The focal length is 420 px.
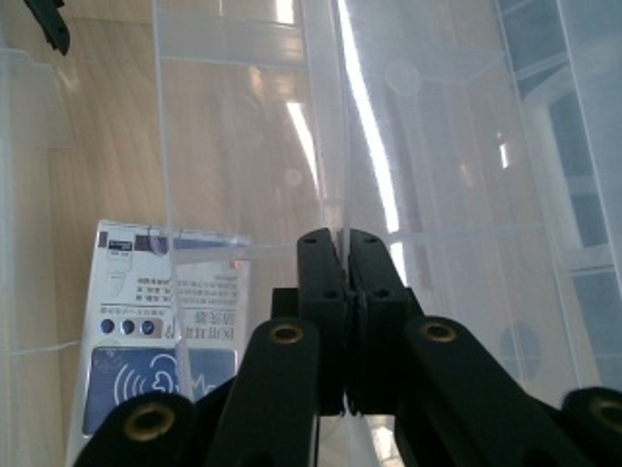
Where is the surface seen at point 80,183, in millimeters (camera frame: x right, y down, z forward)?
(-146, -31, 263)

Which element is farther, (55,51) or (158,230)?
(55,51)

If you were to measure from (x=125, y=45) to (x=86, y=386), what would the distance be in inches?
8.83

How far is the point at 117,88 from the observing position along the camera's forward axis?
0.930 ft

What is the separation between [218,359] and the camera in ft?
0.771

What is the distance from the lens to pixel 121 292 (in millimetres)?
225

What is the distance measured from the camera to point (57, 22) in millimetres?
197

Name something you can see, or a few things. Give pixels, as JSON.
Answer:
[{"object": "sheet", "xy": [341, 238]}]

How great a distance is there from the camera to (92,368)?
21.2cm

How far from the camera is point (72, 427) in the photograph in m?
0.229

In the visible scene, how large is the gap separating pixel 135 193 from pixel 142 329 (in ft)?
0.312

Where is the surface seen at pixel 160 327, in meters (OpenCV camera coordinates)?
(-0.082, 0.052, 0.229)

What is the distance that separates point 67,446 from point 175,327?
0.092 m

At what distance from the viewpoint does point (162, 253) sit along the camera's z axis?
238 mm

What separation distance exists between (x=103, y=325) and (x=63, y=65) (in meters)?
0.177

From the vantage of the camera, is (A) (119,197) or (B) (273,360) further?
(A) (119,197)

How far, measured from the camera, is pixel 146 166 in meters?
0.280

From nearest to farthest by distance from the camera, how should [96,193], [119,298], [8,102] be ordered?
[8,102], [119,298], [96,193]
